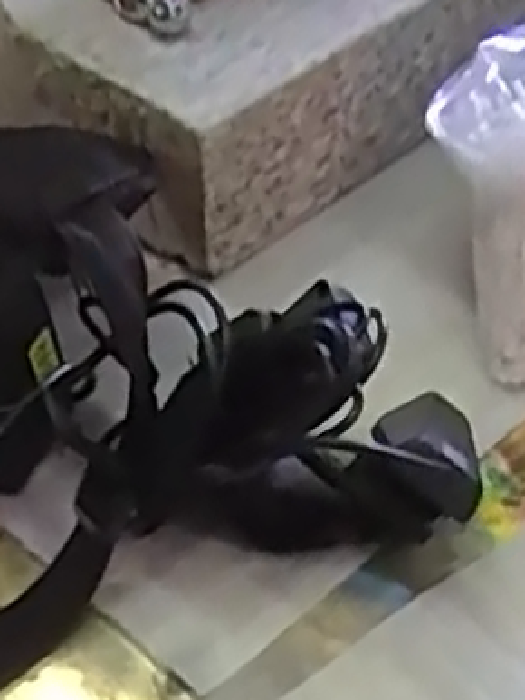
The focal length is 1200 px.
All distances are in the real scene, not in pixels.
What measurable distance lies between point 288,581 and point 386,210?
0.675 ft

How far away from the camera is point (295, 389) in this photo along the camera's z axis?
0.373m

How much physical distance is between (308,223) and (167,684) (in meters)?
0.234

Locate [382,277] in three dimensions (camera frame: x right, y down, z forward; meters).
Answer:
(0.052, -0.031, 0.521)

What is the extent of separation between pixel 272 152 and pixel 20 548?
0.622 feet

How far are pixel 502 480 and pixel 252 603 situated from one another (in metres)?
0.109

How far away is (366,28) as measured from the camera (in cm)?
51.6

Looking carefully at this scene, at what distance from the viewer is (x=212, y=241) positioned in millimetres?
501

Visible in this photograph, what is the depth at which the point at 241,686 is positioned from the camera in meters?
0.383

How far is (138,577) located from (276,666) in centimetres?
6.0

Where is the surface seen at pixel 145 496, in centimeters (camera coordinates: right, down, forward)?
(-3.8, 4.8, 39.2)

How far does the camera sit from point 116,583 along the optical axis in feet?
1.355

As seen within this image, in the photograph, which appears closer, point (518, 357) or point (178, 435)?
point (178, 435)

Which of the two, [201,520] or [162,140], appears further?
[162,140]

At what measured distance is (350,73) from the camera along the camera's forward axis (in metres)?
0.515

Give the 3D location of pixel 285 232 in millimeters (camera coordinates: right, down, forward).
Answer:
(10, -51, 536)

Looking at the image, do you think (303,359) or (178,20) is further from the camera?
(178,20)

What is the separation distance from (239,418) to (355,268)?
0.162 meters

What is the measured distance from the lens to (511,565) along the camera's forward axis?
0.411m

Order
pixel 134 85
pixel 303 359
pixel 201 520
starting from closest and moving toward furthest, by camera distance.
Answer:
pixel 303 359 → pixel 201 520 → pixel 134 85

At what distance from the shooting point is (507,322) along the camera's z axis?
18.53 inches

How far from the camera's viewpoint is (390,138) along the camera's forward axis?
0.561 metres

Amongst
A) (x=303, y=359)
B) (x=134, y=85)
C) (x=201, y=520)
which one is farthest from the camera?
(x=134, y=85)
